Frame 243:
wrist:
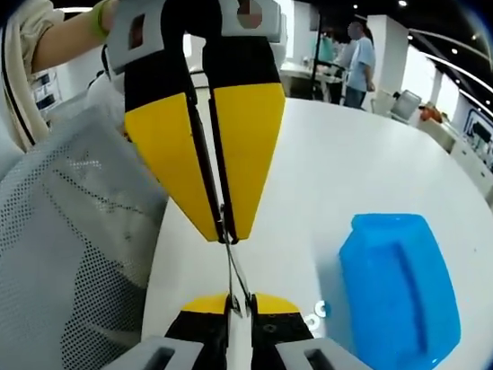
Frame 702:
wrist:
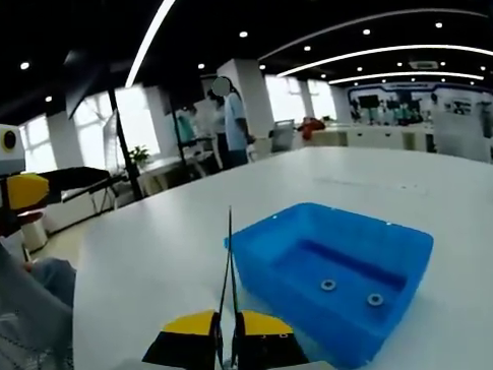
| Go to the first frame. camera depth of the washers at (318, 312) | 13.4 cm |
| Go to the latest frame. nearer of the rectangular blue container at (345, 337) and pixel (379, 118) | the rectangular blue container at (345, 337) |
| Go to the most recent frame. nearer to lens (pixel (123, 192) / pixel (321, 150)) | pixel (321, 150) |
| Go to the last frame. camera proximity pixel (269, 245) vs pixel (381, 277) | pixel (381, 277) |
